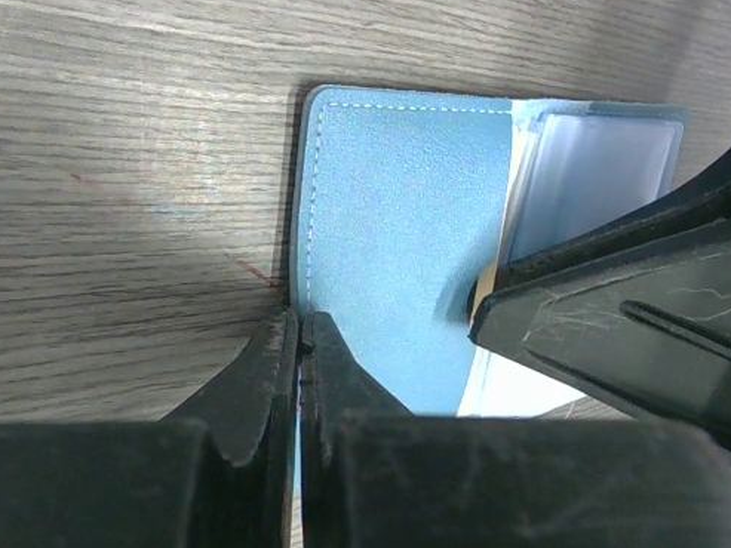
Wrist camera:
Question: camera to point (427, 202) distance pls
Answer: 6.3 inches, roughly.

Question: Is point (392, 216) further back in the scene than point (592, 474)?
Answer: yes

Question: how far is point (392, 216) from point (488, 251) in real life
Answer: Approximately 1.5 inches.

Question: farther from camera: point (95, 234) or point (436, 379)?
Answer: Probably point (436, 379).

Question: Which one is closer to the lens, point (159, 359) or point (488, 251), in this image?
Answer: Closer: point (159, 359)

Question: In the actual world, point (159, 359) is how far from point (592, 474)?
Answer: It comes to 4.5 inches.

Question: How distant is point (427, 202) from point (436, 379)?
Answer: Around 2.1 inches.

